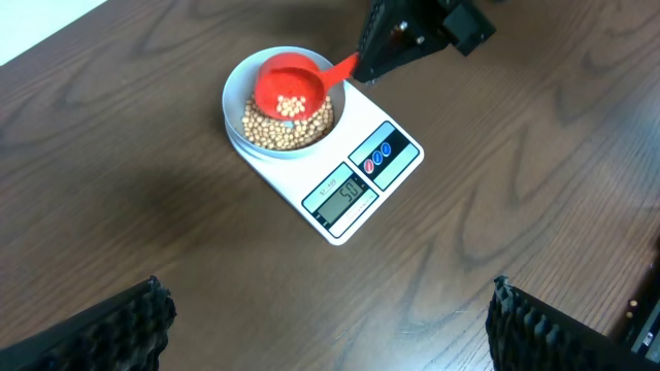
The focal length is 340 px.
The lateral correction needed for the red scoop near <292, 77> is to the left.
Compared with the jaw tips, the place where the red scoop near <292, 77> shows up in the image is higher.
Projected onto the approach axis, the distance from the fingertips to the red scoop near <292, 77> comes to 0.235 metres.
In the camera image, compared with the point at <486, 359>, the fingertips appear higher.
